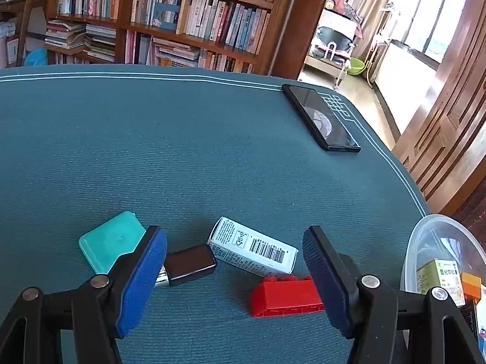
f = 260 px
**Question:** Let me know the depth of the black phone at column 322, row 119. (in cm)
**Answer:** 37.7 centimetres

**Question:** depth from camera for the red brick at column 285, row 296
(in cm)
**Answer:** 14.8 centimetres

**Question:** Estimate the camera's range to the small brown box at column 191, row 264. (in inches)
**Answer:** 6.4 inches

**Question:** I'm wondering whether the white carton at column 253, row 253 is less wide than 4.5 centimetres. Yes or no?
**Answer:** yes

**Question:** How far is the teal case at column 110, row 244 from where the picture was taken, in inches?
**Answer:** 6.2 inches

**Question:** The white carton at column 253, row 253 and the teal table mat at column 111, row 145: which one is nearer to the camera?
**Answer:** the white carton

